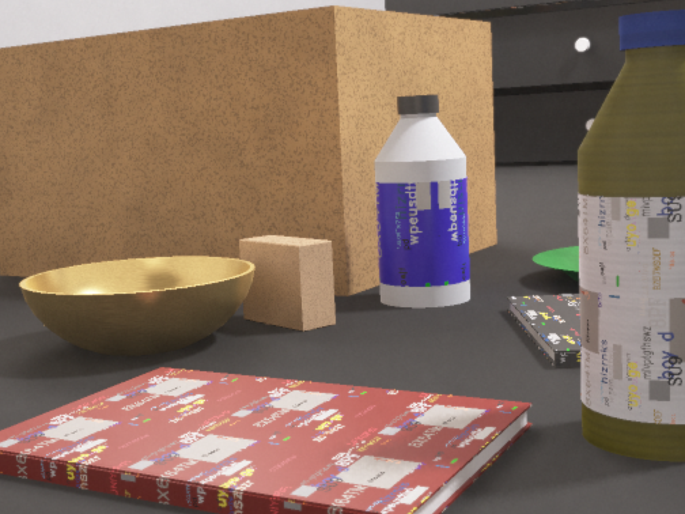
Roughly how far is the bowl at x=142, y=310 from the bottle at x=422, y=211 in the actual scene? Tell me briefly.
I'd say 231 mm.
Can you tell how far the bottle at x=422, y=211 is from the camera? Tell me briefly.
719 mm or so.
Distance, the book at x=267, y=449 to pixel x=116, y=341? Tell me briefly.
Straight line: 218 mm.
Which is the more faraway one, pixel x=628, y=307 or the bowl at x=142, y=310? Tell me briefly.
It's the bowl at x=142, y=310.
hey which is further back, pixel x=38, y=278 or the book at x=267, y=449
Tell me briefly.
It's pixel x=38, y=278.
